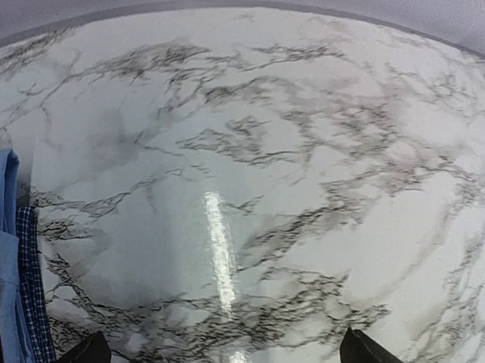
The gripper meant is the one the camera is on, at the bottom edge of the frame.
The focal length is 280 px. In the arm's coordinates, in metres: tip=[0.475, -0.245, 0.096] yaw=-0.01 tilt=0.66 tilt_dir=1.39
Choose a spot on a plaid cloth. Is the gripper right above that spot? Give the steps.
Plaid cloth: at (32, 292)
Spot straight below the gripper: (209, 313)
Offset right in the image ≈ -0.125 m
Offset up in the image ≈ 0.010 m
Image right, in the arm's axes = (cos(yaw), sin(yaw)) = (cos(-0.01), sin(-0.01)) = (1.000, -0.010)
Image up, in the arm's axes = (-sin(yaw), cos(yaw)) = (0.010, 1.000)
Move = offset right · image right + offset up · image up = -0.125 · (1.000, -0.010) + 0.010 · (0.010, 1.000) = (-0.125, 0.011) m
Target = tip + move = (0.475, -0.245) + (-0.125, 0.011) = (0.350, -0.234) m
Length of the move = √((-0.125)² + 0.011²) = 0.125 m
Lined up (within 0.02 m)? 0.125 ≥ 0.02, so no
